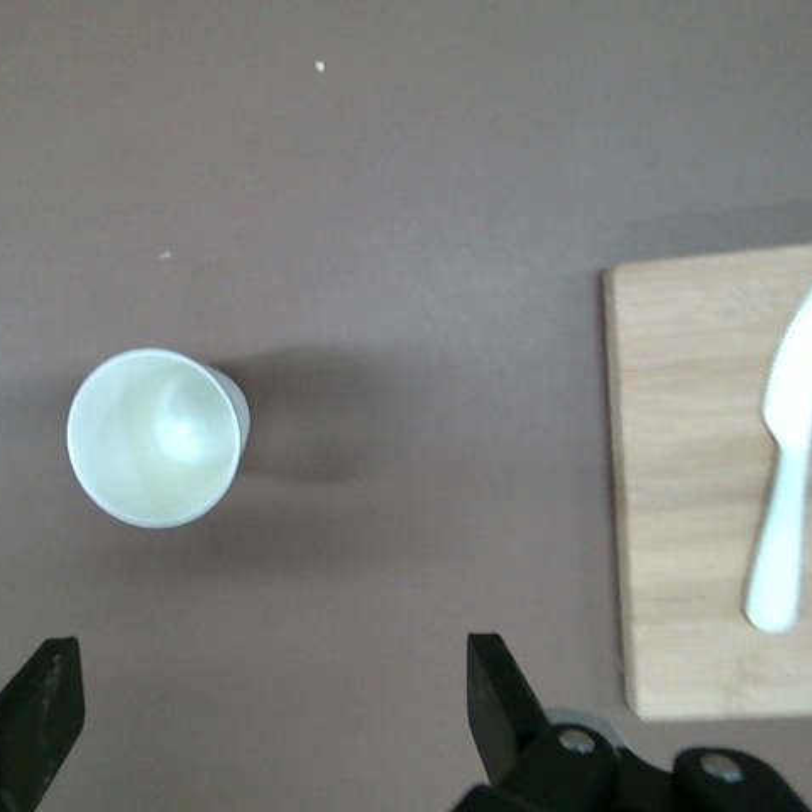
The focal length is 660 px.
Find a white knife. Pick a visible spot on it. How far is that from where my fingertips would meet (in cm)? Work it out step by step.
Where the fingertips would meet: at (273, 647), depth ≈ 16.4 cm
White knife: at (790, 482), depth ≈ 32.3 cm
Ahead = object depth − fingertip depth = 32.3 − 16.4 = 15.9 cm
Right of the fingertips ≈ 24.7 cm
Down from the fingertips ≈ -2.3 cm
Straight-line distance = √(ahead² + right² + down²) = √(15.9² + 24.7² + (-2.3)²) = 29.5 cm
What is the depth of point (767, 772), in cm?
9.5
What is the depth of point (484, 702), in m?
0.132
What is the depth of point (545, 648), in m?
0.356
